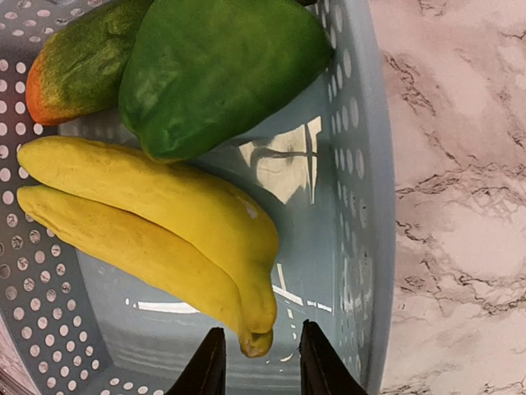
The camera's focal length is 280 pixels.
lateral/vertical alignment correction for the green pepper seen at (x=214, y=66)
[1] left by 14 mm, then up by 88 mm [2] left by 14 mm, then down by 88 mm
Answer: [1]
The green pepper seen at (x=214, y=66): how far in front of the fingers, along the direction the hand points?
[1] 33 mm [2] 15 mm [3] 7 mm
Answer: [1]
